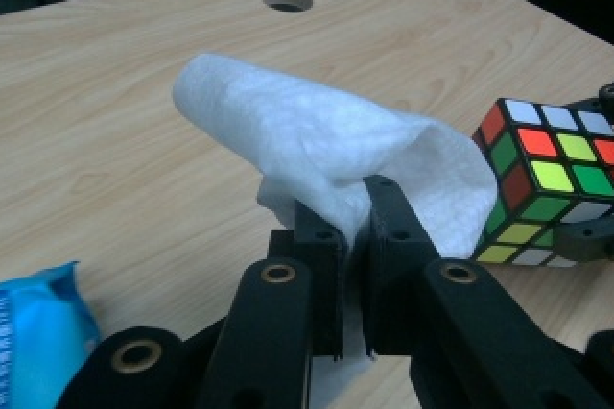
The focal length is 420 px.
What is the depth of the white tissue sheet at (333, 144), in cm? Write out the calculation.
Actual size ≈ 2.8 cm
Edge pixels: (313, 211), (349, 95)
Size in the image = sqrt((349 - 313)^2 + (211 - 95)^2) = 121 px
Distance = focal length * actual size / size in the image = 420 * 2.8 / 121 = 9.7 cm
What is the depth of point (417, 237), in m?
0.078
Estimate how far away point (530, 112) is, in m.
0.187
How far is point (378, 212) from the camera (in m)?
0.087
